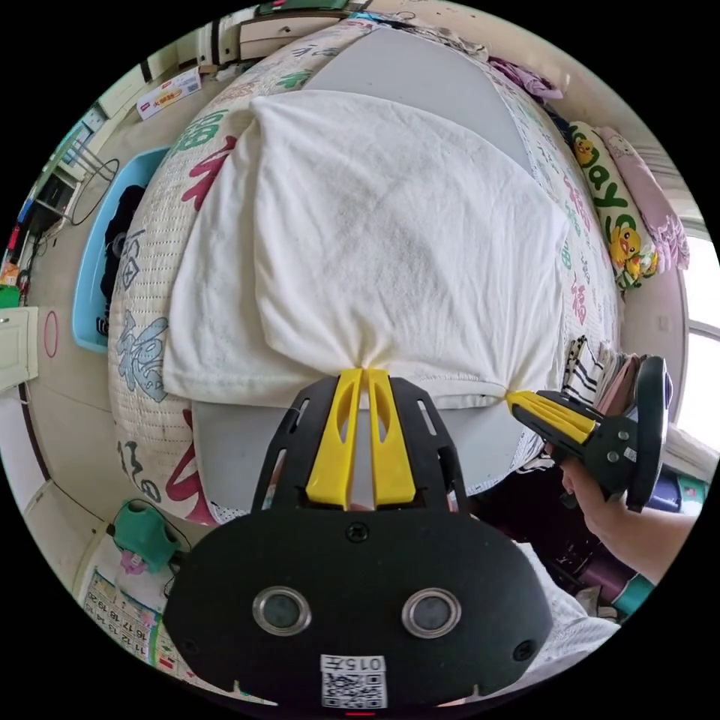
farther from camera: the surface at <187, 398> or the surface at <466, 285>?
surface at <466, 285>
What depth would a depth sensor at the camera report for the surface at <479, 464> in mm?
226
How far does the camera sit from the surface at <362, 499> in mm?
177
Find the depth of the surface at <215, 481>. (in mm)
136
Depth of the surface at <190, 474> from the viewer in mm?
132
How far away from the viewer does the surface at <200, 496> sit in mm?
136
